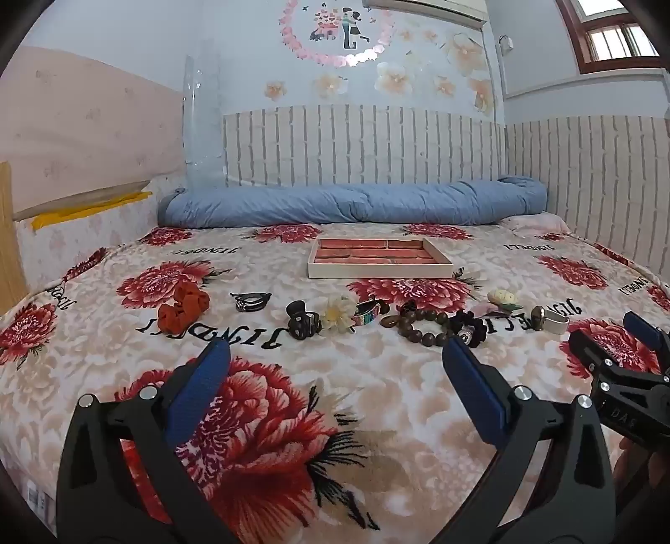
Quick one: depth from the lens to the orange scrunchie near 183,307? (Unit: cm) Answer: Roughly 36.1 cm.
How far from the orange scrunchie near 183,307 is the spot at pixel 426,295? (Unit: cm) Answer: It comes to 44.1 cm.
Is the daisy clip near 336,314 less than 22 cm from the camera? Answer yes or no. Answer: No.
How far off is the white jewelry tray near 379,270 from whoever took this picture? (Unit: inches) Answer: Somewhere near 21.6 in.
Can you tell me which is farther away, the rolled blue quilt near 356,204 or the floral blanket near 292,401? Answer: The rolled blue quilt lies farther out.
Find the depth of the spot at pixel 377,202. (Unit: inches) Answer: 42.2 in from the camera.
